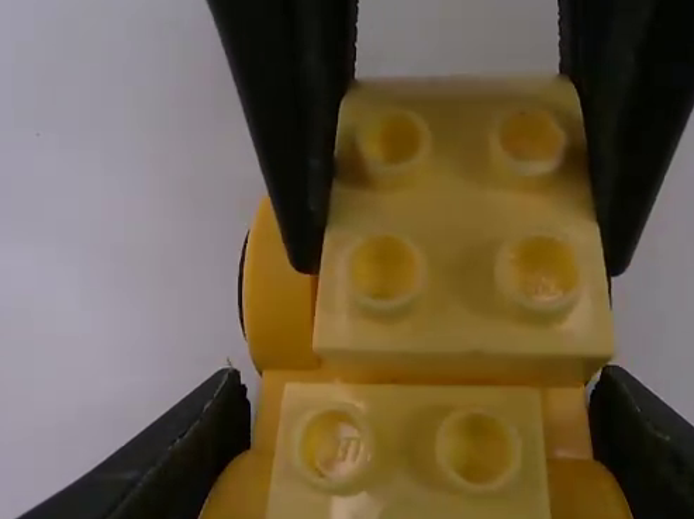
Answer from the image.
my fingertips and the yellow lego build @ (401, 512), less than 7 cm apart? yes
